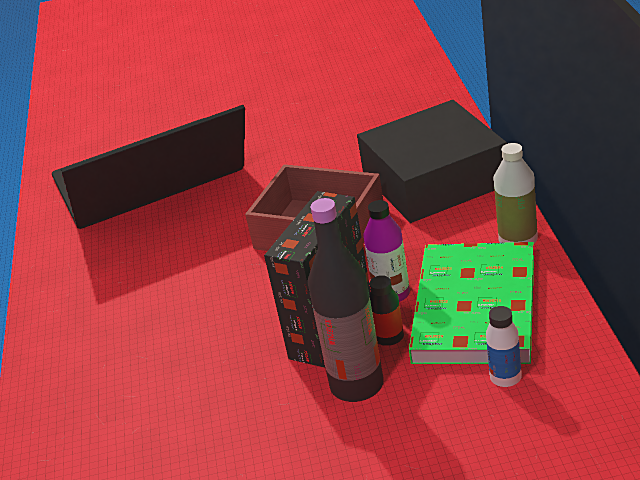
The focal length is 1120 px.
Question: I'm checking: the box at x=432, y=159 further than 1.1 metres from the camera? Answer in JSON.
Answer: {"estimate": true}

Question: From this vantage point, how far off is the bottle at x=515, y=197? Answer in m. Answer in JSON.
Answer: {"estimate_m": 1.7}

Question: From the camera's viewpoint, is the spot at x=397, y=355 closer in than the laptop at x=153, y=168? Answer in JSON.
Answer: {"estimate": true}

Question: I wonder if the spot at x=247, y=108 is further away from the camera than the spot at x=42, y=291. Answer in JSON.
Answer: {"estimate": true}

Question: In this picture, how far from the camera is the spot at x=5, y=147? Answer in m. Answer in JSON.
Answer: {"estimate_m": 4.2}

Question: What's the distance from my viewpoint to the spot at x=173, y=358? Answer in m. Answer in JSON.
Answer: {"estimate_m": 1.7}

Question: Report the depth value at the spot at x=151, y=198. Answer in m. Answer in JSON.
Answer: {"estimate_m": 2.0}

